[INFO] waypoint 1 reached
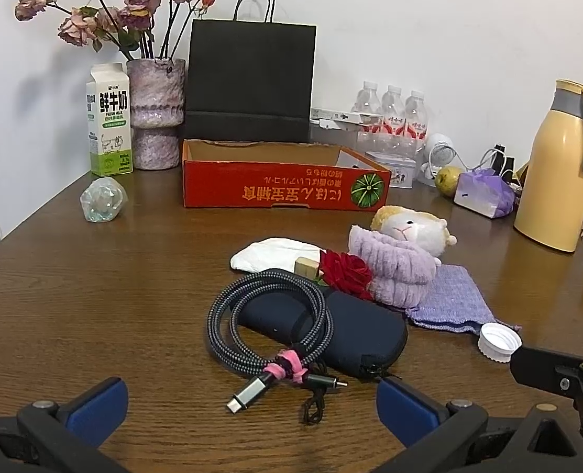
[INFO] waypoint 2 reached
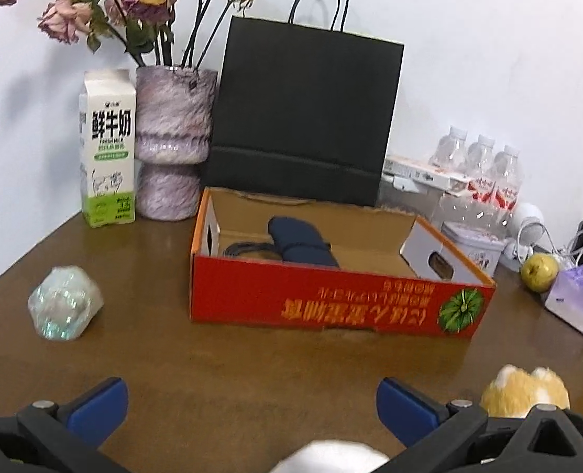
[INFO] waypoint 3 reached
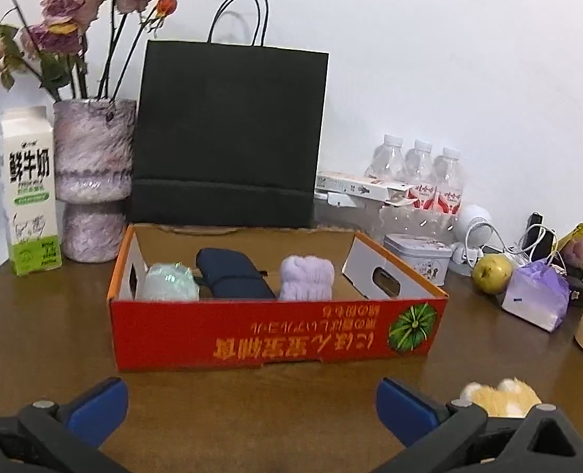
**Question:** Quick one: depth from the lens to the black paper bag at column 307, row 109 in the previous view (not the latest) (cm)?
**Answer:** 54.4

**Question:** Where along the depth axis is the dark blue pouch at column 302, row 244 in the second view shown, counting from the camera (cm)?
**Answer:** 45.3

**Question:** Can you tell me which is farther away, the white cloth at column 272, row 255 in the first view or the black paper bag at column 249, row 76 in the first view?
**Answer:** black paper bag

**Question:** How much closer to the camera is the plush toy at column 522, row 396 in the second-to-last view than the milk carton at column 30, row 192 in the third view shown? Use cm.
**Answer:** 19.4

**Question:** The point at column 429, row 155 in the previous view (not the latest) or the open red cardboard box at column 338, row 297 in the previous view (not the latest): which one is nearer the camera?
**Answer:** open red cardboard box at column 338, row 297 in the previous view (not the latest)

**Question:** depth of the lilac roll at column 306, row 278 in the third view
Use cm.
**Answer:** 38.6

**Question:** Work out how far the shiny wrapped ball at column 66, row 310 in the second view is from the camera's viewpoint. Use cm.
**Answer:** 28.3

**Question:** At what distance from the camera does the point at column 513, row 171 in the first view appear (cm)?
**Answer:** 96.9

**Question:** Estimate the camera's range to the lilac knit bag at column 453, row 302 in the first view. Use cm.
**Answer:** 37.3

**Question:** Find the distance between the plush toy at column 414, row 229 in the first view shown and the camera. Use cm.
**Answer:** 39.0

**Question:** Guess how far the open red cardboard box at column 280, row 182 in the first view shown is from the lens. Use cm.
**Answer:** 58.1

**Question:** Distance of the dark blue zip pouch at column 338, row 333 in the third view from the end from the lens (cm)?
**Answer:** 27.2

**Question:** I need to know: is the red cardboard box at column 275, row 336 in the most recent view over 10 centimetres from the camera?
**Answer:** Yes.

